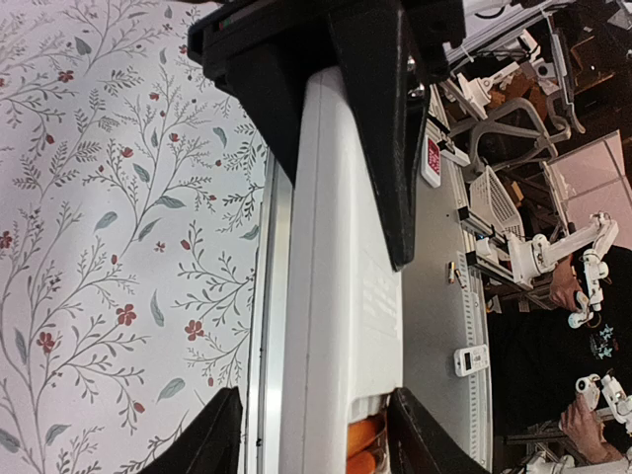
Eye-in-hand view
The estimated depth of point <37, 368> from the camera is 181mm.
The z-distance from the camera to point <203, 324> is 288mm.
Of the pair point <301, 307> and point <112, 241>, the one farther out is point <112, 241>.
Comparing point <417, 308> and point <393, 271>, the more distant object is point <417, 308>.
